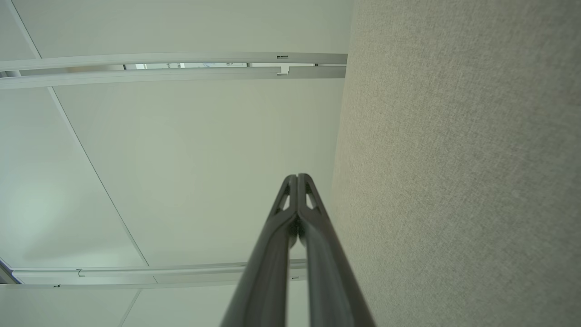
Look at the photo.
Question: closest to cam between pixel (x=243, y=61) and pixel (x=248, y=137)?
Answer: pixel (x=243, y=61)

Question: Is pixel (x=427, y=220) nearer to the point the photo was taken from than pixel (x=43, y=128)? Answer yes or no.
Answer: Yes

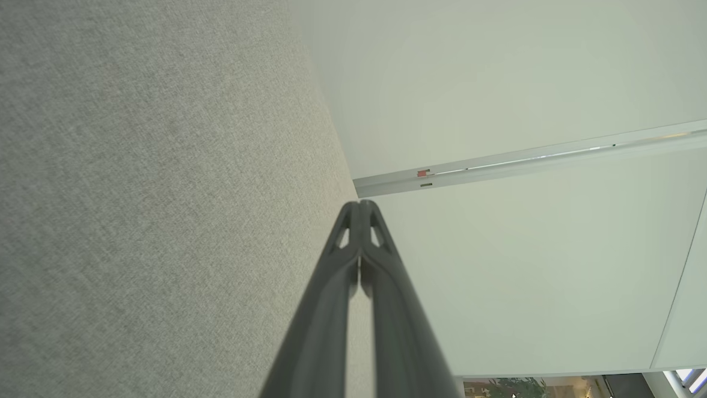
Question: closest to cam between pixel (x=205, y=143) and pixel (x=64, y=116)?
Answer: pixel (x=64, y=116)

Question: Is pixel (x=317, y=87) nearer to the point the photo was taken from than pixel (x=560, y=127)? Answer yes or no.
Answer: Yes

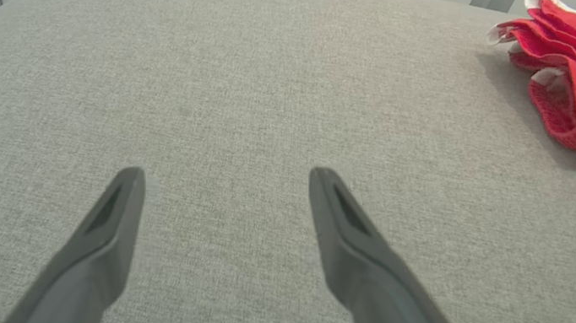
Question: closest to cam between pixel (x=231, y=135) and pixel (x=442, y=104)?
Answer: pixel (x=231, y=135)

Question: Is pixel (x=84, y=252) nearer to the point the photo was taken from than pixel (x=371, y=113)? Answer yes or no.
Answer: Yes

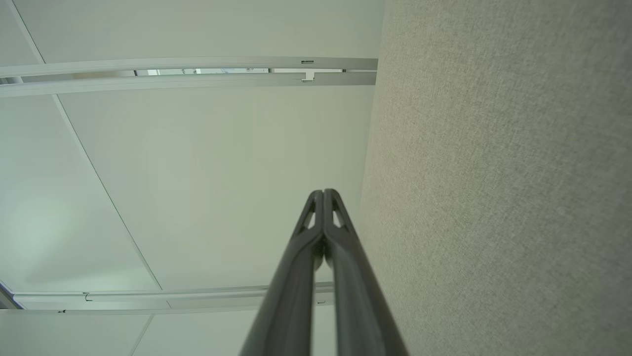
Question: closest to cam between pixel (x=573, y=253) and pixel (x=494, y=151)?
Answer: pixel (x=573, y=253)

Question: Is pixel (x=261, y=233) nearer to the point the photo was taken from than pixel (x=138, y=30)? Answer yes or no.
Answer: No

